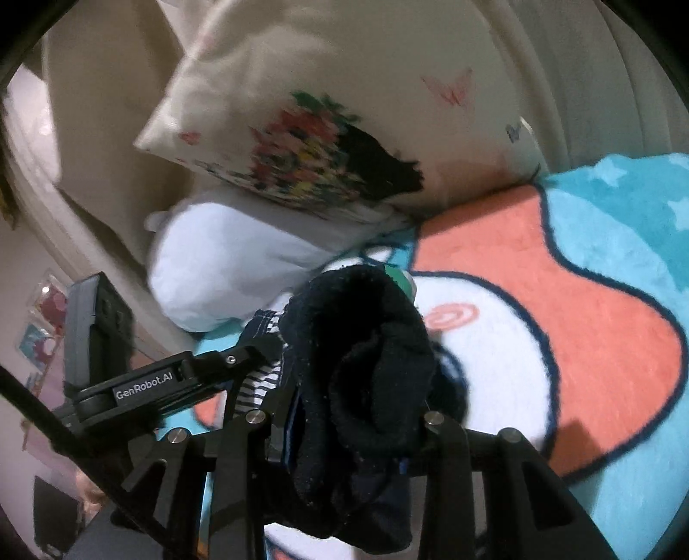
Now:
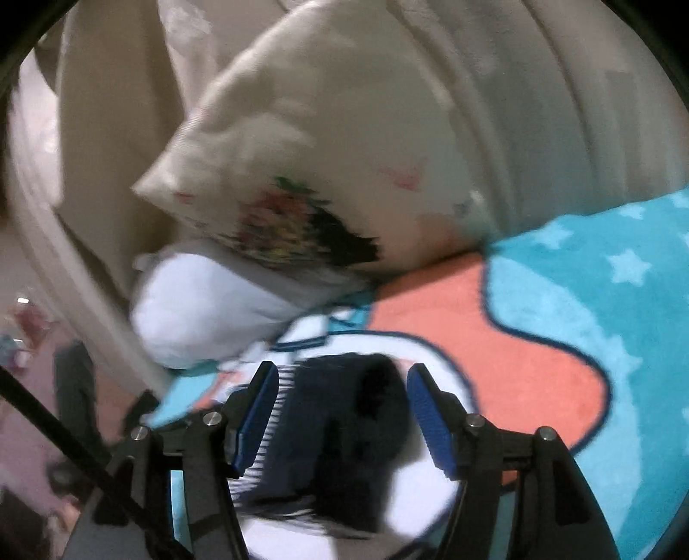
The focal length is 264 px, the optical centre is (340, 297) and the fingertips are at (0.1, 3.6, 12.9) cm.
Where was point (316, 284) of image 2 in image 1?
[348, 223]
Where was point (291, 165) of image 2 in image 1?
[311, 77]
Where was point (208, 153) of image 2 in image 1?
[211, 82]
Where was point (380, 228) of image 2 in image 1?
[421, 150]
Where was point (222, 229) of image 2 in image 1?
[235, 166]
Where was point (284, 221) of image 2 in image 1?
[307, 146]
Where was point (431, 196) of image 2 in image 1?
[478, 114]
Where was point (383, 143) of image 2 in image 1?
[420, 50]
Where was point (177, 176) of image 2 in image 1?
[180, 116]
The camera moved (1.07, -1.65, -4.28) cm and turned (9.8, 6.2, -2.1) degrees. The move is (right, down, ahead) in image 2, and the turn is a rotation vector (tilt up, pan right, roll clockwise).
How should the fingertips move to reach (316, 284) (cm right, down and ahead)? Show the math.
In image 1: (348, 223)
Lens distortion: too large to triangulate
Depth by eye: about 34.7 cm
Right of the camera = (x - centre x) * depth / focal length = (316 - 340) * 34.7 / 264 = -3.2 cm
Down from the camera = (y - centre y) * depth / focal length = (284 - 297) * 34.7 / 264 = -1.7 cm
From the fingertips = (right, down, depth) - fingertips = (-3.2, -1.7, 34.7) - (0.1, 3.6, 12.9) = (-3.3, -5.3, 21.8) cm
Between the fingers? no
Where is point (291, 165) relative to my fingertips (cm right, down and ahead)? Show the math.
In image 1: (311, 77)
Lens distortion: too large to triangulate
Depth by eye: about 19.8 cm
Right of the camera: about -4.1 cm
Down from the camera: about -11.0 cm
From the fingertips = (right, down, depth) - fingertips = (-4.1, -11.0, 19.8) - (0.1, 3.6, 12.9) = (-4.2, -14.6, 6.9) cm
Between the fingers? no
